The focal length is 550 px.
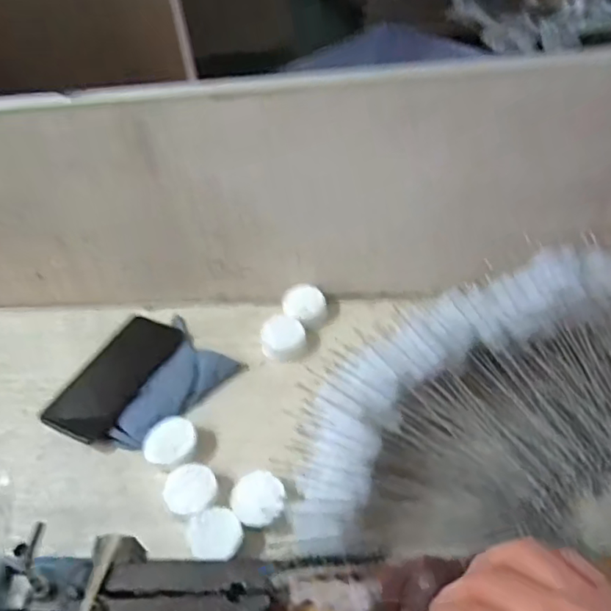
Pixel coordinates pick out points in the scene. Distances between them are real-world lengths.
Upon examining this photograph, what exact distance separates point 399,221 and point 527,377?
0.682 feet

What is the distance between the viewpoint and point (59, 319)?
67.5 cm

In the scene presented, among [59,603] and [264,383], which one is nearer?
[59,603]

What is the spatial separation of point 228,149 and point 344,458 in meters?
0.311

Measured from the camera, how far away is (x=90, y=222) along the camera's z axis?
0.596m

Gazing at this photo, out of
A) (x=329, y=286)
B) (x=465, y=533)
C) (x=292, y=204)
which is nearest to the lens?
(x=465, y=533)

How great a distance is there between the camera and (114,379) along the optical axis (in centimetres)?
61.6

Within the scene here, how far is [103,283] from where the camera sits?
668mm

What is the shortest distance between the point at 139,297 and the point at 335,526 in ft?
1.253

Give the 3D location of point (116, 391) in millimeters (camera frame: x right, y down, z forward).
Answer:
(-209, 95, 609)

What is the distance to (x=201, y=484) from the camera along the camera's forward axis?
0.506 m

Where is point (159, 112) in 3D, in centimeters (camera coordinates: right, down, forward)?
(-13.5, -17.8, 50.9)

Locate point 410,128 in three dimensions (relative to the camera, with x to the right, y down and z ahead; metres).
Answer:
(0.100, -0.168, 0.522)

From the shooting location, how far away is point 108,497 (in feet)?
1.734

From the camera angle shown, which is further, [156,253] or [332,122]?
[156,253]

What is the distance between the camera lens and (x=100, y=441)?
0.555 meters

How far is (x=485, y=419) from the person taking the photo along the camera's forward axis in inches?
19.75

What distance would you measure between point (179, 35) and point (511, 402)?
3.722 feet

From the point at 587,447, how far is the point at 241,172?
0.421 m

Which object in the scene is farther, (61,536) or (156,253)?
(156,253)

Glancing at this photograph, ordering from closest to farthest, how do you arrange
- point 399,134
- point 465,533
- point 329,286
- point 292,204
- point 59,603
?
point 59,603 < point 465,533 < point 399,134 < point 292,204 < point 329,286

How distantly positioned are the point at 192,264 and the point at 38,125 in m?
0.208

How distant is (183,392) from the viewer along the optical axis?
22.83 inches
